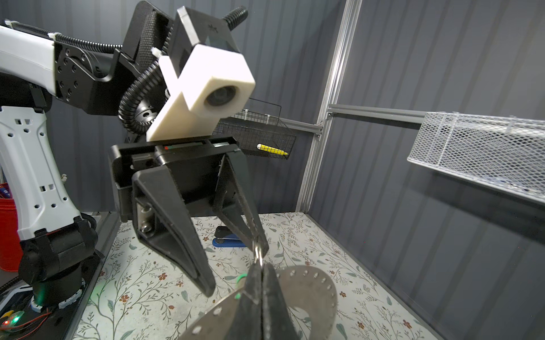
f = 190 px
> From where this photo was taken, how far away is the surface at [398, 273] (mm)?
560 mm
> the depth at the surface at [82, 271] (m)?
0.416 m
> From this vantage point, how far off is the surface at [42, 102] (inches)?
12.1 in
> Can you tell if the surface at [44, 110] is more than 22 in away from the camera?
no
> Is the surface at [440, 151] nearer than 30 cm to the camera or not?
no
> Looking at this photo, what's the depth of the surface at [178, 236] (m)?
0.120 m
